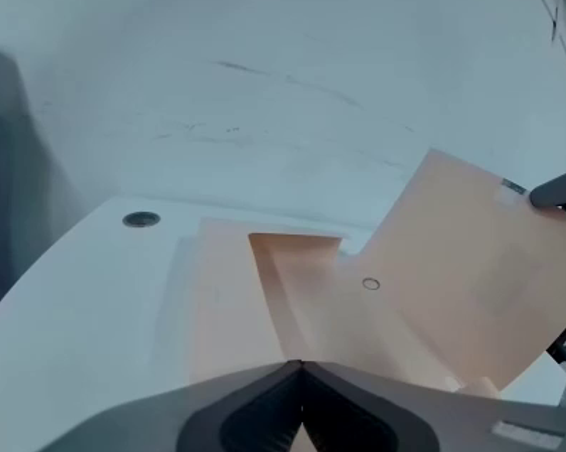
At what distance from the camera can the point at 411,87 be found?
1.555 feet

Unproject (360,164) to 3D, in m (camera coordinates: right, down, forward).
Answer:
(0.199, -0.166, 0.539)

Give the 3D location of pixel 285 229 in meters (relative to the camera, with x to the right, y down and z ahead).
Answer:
(0.003, 0.005, 0.305)

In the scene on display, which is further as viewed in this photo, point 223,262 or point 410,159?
point 410,159

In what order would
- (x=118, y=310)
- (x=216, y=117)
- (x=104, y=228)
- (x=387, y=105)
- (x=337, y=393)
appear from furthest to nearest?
(x=387, y=105) → (x=216, y=117) → (x=104, y=228) → (x=118, y=310) → (x=337, y=393)

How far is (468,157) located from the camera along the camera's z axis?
1.949 feet

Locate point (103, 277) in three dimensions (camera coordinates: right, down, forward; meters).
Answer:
(-0.223, 0.056, 0.221)

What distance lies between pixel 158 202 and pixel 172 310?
31.6 cm

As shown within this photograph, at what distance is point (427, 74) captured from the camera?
463 mm

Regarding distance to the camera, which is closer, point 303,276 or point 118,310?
point 118,310

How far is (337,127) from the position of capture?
49.1 cm

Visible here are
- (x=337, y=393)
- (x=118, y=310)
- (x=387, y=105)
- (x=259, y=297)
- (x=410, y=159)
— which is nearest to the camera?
(x=337, y=393)

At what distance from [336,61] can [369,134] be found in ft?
0.625

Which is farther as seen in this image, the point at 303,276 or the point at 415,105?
the point at 415,105

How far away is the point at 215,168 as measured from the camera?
1.558 feet

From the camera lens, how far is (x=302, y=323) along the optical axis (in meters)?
0.233

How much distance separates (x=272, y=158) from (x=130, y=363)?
454 millimetres

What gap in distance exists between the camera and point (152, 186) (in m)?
0.456

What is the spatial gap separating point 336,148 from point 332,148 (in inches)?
0.45

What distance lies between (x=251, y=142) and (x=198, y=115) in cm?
12.5

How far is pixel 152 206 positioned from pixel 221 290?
35.2 centimetres

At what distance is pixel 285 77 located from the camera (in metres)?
0.427

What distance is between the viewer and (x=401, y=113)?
501mm
